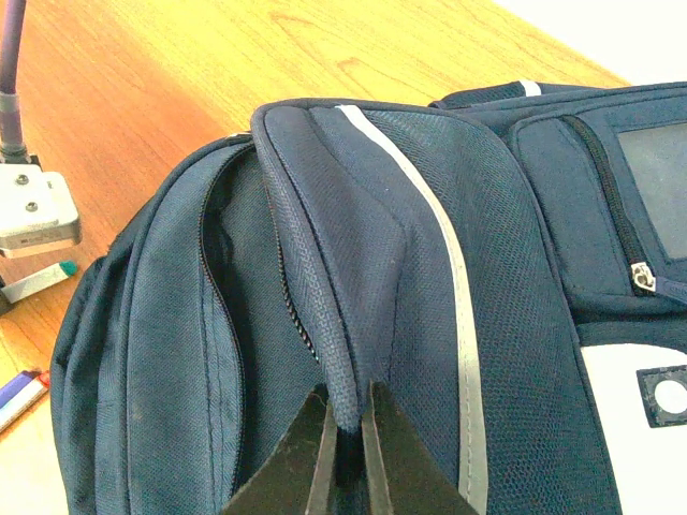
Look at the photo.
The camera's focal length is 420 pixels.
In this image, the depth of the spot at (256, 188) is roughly 7.5 inches.
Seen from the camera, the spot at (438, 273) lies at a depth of 5.9 inches.
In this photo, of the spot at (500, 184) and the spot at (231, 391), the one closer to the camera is the spot at (231, 391).
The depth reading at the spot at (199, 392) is 6.6 inches.
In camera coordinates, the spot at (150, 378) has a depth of 6.6 inches.
